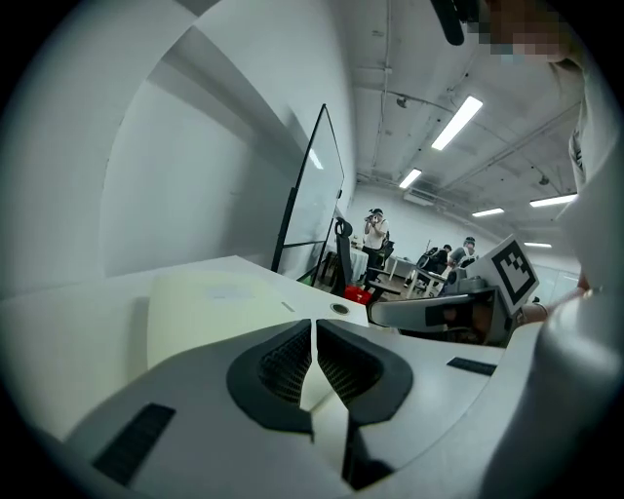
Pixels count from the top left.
Measured from the camera, is the point at (324, 248) farther than the point at (426, 228)? Answer in JSON.

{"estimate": false}

If I'm looking through this camera, how far away is the point at (281, 365), in centimetres? Answer in JSON.

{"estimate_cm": 7}

What depth would a depth sensor at the camera report for the folder seen at (219, 302), in centimetres? Answer in JSON.

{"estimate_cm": 22}

I want to know how far the point at (254, 266) is from the camera. (Unit: centimetres) Answer in JSON.

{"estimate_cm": 59}

How far from the camera would you say the point at (400, 151) is, in centimetres? Answer in JSON.

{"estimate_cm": 277}

How far from the camera would you say the point at (242, 232) is, in centimetres? Answer in JSON.

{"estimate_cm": 87}

What depth does the camera see the point at (396, 163) at, in centimetres? Answer in JSON.

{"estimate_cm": 330}

